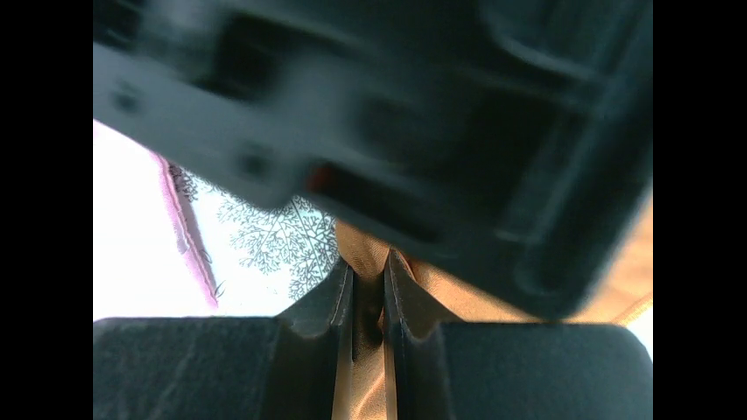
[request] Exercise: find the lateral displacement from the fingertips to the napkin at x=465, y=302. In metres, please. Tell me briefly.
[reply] Something like 0.045 meters to the right.
